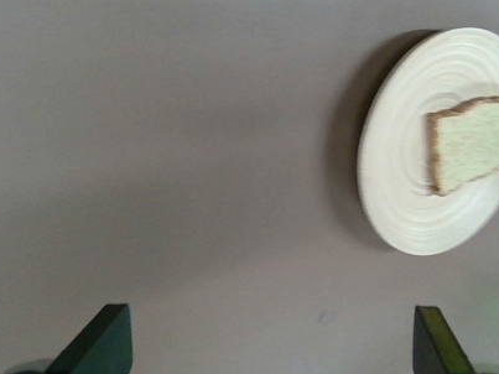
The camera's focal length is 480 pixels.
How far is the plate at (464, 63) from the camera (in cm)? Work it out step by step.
Actual span ≈ 29.2 cm
Edge pixels: (407, 251), (480, 30)
Span in the image = sqrt((480 - 407)^2 + (251 - 30)^2) = 233 px
Distance = focal length * actual span / span in the image = 480 * 29.2 / 233 = 60.2 cm
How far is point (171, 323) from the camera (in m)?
0.517
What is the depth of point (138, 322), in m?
0.496
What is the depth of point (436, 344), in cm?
12.3
